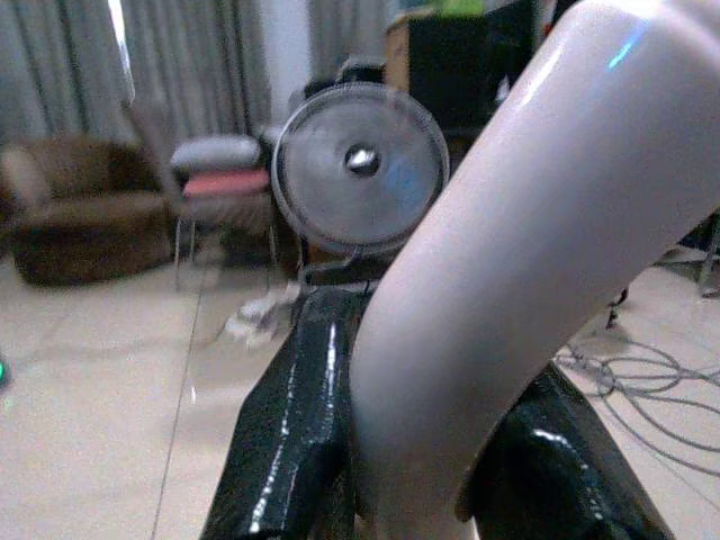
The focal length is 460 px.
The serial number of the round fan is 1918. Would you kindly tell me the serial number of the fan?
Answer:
The fan's serial number is 1918.
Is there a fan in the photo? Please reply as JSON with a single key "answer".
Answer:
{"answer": "yes"}
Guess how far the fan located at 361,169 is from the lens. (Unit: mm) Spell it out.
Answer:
one thousand fifty-nine millimetres
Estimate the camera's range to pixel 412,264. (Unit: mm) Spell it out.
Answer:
sixty-one millimetres
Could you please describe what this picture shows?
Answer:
It shows a slightly blurry indoor room with a tiled floor and various furnishings, seen past a large pale curved object and glossy black gripper parts in the foreground.
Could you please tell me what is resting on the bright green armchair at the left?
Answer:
The armchair is brown, not green.
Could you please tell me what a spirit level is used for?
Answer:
A spirit level is used to check whether a surface is perfectly horizontal or vertical.
